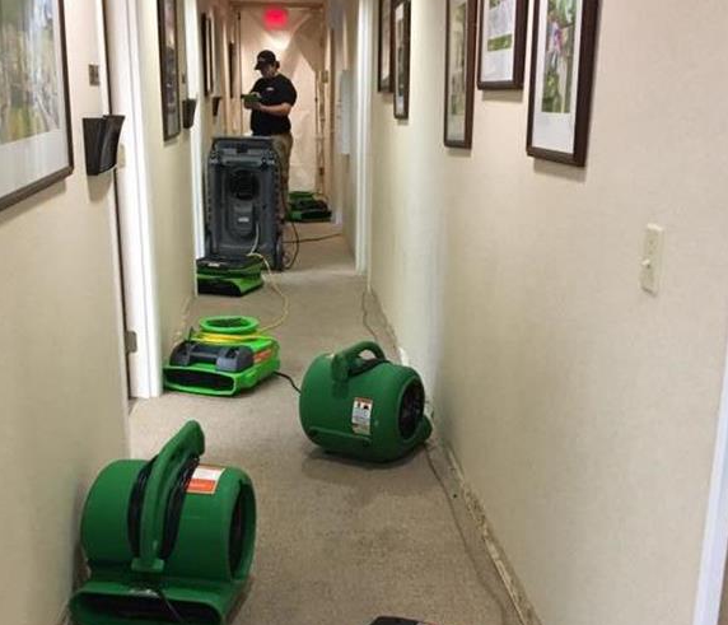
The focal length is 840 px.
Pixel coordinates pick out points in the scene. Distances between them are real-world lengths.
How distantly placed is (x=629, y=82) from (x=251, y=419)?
97.3 inches

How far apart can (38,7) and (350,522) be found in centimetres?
180

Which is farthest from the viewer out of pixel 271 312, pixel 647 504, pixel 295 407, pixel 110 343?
pixel 271 312

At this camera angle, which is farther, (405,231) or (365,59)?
(365,59)

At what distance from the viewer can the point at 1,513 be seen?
1.67 m

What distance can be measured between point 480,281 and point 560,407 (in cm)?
83

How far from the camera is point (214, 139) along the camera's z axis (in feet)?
21.3

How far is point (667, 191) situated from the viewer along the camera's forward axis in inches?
55.6

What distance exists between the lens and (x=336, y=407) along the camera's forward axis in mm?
3107

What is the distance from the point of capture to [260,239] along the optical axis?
655 centimetres

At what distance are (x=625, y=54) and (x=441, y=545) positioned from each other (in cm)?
163

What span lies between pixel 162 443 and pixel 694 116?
8.44 feet

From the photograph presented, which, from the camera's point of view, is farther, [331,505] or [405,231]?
[405,231]

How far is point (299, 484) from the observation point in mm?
3066

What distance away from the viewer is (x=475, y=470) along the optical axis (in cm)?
286

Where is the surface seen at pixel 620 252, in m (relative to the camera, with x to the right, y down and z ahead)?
(0.48, -0.11, 1.61)

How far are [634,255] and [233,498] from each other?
1.19 m

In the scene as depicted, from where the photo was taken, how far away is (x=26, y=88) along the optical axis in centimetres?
181

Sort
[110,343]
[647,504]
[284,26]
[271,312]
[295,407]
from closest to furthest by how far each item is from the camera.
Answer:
1. [647,504]
2. [110,343]
3. [295,407]
4. [271,312]
5. [284,26]

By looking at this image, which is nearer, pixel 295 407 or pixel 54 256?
pixel 54 256

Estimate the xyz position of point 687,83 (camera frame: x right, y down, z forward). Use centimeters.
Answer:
(51, -36, 134)

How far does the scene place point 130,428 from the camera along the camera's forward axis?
3.49 metres

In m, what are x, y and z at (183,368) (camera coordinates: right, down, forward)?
(-0.85, 0.26, 3.95)
